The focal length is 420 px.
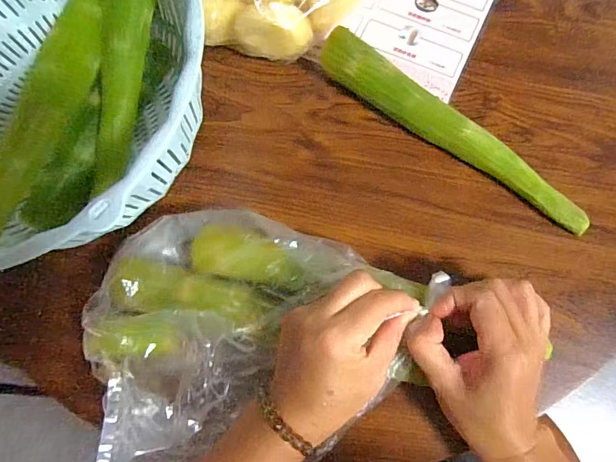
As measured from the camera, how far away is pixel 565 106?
37.2 cm

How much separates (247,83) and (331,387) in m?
0.286

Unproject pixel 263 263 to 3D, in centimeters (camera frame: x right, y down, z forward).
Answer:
(-3.2, 2.4, 31.3)

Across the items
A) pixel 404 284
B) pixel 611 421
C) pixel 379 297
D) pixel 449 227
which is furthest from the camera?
pixel 611 421

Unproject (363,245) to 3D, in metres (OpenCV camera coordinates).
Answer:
(0.048, 0.012, 0.355)

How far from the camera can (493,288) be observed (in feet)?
0.905

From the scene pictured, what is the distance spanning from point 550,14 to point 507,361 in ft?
1.150

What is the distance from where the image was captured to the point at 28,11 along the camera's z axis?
402 mm

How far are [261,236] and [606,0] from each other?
41.5cm

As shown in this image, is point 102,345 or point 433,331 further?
point 102,345

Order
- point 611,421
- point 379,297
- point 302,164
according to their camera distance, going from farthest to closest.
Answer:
point 611,421 > point 302,164 > point 379,297

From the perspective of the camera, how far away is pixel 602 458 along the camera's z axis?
96.4cm

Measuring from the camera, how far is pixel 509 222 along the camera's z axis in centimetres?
34.4

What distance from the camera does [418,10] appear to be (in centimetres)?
40.3

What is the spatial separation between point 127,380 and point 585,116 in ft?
1.433

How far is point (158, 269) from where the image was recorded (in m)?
0.326

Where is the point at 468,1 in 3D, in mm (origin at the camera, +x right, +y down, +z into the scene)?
(159, -227, 400)

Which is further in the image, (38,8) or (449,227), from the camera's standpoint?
(38,8)

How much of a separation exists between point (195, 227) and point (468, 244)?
0.222 meters

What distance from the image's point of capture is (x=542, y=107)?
0.374 m

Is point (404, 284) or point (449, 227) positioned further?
point (449, 227)

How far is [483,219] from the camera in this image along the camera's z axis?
0.344 meters

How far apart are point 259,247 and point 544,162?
262 mm
